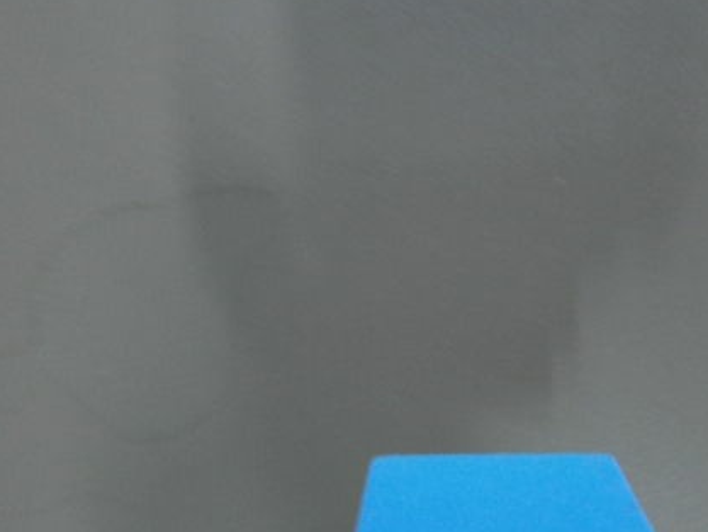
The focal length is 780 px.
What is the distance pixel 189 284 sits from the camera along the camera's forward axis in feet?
0.78

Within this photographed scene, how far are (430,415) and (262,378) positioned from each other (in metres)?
0.05

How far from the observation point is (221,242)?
23.3 cm

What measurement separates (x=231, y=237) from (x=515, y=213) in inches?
3.25

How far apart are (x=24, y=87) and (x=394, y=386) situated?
0.14 m

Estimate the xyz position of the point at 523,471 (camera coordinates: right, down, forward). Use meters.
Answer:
(0.034, 0.041, 0.154)

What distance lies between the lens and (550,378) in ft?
0.74

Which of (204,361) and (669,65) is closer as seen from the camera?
(669,65)

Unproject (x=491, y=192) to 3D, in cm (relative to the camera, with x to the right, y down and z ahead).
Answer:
(3.9, -2.1, 22.1)

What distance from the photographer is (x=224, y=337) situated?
0.24 m

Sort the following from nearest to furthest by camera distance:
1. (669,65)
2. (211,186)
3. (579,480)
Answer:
1. (579,480)
2. (669,65)
3. (211,186)

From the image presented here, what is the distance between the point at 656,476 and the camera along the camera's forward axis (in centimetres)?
22.7

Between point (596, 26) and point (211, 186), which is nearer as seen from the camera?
point (596, 26)

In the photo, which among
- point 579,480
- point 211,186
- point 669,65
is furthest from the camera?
point 211,186

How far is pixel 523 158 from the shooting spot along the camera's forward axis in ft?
0.72

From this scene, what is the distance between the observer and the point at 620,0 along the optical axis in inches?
8.21

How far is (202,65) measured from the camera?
0.23m

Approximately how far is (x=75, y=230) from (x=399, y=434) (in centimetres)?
11.3

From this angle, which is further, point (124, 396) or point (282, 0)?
point (124, 396)

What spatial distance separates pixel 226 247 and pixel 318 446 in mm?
65

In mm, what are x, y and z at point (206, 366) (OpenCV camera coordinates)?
(-44, 30, 239)

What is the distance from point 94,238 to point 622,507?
0.17 meters

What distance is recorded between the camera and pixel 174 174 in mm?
232
